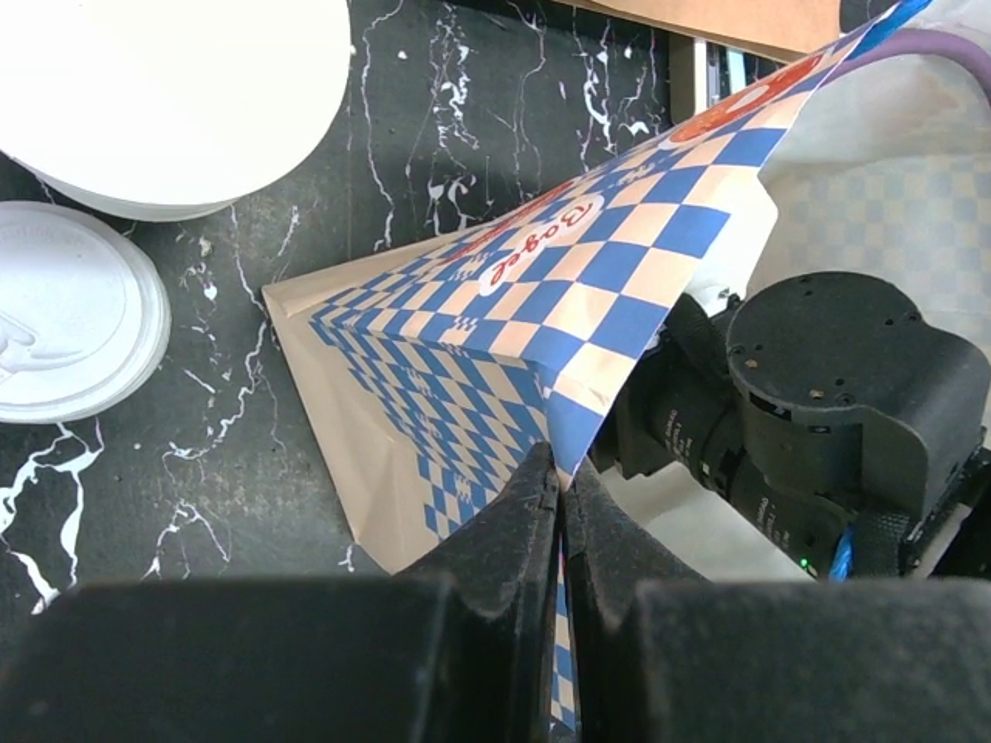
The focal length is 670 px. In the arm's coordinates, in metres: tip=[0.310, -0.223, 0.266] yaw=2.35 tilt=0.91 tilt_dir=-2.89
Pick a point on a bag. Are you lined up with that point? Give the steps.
Bag: pixel (438, 383)
Spot straight below the gripper: (479, 427)
Error right in the image ~ -0.008 m
Error up in the image ~ 0.012 m
Image right, in the arm's axes = (cos(yaw), sin(yaw)) = (cos(2.35), sin(2.35)) = (-0.703, 0.711)
Image up, in the arm's axes = (-sin(yaw), cos(yaw)) = (-0.711, -0.703)
Move = error right * image right + error up * image up = -0.008 * (-0.703, 0.711) + 0.012 * (-0.711, -0.703) = (-0.003, -0.014) m
Goal = tip + move = (0.310, -0.223) + (-0.003, -0.014) = (0.307, -0.237) m
Distance to move = sqrt((-0.003)**2 + (-0.014)**2) = 0.014 m
Lined up (within 0.02 m)? 0.014 < 0.02, so yes
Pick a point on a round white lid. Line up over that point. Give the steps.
Round white lid: pixel (47, 297)
Spot straight below the gripper: (479, 427)
Error right in the image ~ -0.108 m
Error up in the image ~ 0.035 m
Image right, in the arm's axes = (cos(yaw), sin(yaw)) = (cos(2.35), sin(2.35)) = (-0.703, 0.711)
Image up, in the arm's axes = (-sin(yaw), cos(yaw)) = (-0.711, -0.703)
Move = error right * image right + error up * image up = -0.108 * (-0.703, 0.711) + 0.035 * (-0.711, -0.703) = (0.051, -0.101) m
Goal = tip + move = (0.310, -0.223) + (0.051, -0.101) = (0.361, -0.324) m
Distance to move = sqrt(0.051**2 + (-0.101)**2) = 0.113 m
Lined up before moving (within 0.02 m)? 0.113 >= 0.02, so no
